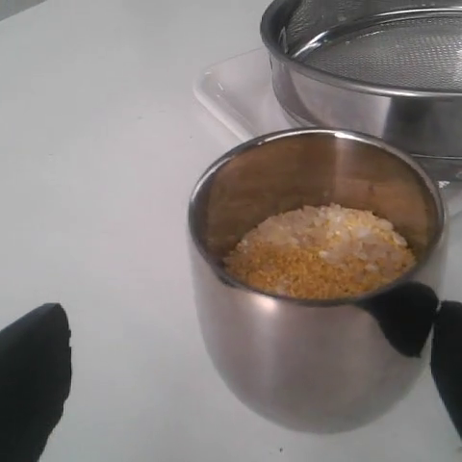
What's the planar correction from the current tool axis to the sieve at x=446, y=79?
It's 4.9 in to the right and 1.7 in up in the gripper's frame.
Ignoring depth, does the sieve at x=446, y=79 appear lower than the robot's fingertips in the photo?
No.
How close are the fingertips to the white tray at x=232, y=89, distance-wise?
9.1 in in a straight line.
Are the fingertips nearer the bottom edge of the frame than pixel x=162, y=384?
No.
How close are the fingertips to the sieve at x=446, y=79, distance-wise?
9.6 in in a straight line.
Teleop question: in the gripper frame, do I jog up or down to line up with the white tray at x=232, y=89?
Move the gripper up.
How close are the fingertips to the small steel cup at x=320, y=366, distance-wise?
0.7 in in a straight line.
